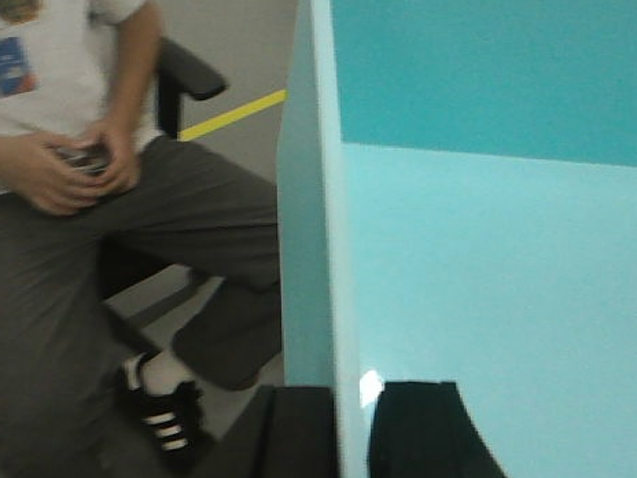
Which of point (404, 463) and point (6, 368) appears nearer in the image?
point (404, 463)

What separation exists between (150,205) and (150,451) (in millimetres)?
498

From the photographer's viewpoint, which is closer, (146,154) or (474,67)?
(474,67)

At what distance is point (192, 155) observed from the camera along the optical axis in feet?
3.621

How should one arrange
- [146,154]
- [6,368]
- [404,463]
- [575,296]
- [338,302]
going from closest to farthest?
1. [404,463]
2. [338,302]
3. [575,296]
4. [6,368]
5. [146,154]

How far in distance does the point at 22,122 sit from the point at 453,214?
2.623 feet

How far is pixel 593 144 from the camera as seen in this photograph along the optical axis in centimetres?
25.9

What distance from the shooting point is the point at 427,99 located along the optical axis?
0.247m

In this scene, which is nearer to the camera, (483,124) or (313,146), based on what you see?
(313,146)

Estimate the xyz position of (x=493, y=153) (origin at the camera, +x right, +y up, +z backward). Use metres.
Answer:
(0.069, 0.034, -0.264)

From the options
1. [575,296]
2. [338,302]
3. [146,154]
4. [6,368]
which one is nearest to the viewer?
[338,302]

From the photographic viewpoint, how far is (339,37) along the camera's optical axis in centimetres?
23.6

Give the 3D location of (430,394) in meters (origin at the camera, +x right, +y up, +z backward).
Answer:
(0.018, -0.025, -0.108)

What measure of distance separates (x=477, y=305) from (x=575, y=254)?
44mm

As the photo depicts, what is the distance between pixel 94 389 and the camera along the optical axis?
930 millimetres

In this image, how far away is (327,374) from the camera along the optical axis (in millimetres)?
126

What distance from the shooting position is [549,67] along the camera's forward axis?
24.3cm

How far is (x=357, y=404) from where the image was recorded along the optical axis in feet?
0.333

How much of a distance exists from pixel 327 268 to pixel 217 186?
973mm

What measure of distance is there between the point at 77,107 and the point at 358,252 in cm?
83.3

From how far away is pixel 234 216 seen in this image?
3.538ft

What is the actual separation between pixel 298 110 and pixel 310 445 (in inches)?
4.68

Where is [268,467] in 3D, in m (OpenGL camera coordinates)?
(-0.007, -0.032, -0.095)
